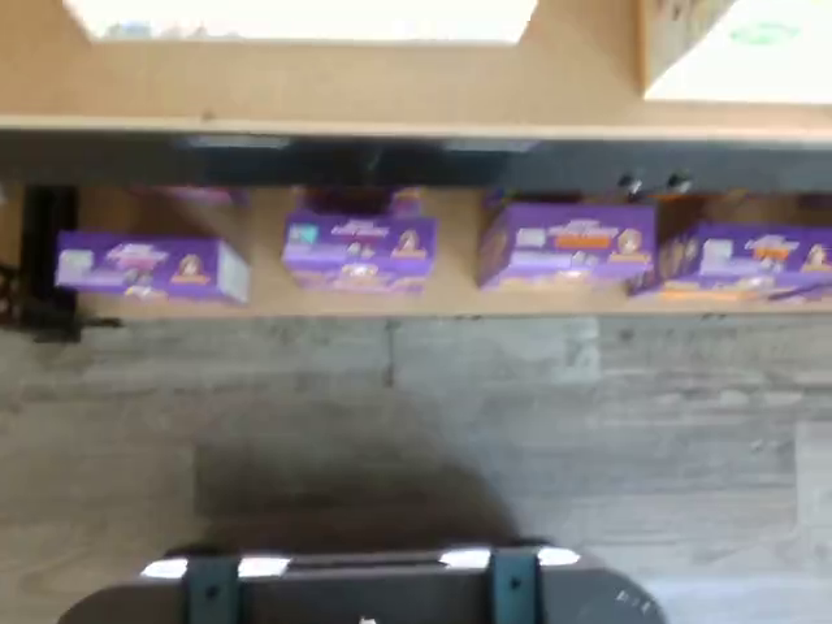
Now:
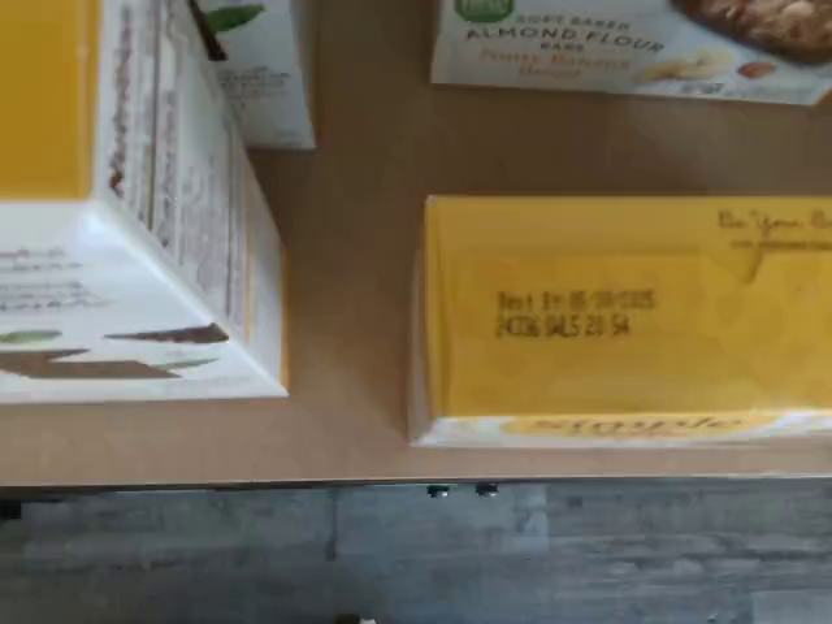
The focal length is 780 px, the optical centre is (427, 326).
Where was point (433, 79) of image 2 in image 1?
out of view
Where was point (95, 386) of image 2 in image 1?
out of view
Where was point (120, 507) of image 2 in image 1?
[179, 333]
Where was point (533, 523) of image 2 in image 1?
[585, 355]
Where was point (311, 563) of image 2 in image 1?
[368, 390]
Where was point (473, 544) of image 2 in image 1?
[526, 374]
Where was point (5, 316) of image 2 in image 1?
out of view
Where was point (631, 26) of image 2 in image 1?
out of view
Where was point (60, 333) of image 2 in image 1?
out of view
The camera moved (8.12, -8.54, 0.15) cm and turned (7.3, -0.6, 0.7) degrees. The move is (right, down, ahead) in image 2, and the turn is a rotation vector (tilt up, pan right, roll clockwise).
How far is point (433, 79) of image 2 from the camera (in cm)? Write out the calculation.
In image 1: out of view, so can't triangulate
Depth by eye ~ 30.0 cm
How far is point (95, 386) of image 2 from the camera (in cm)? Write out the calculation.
In image 1: out of view, so can't triangulate
Depth by eye ~ 21.7 cm
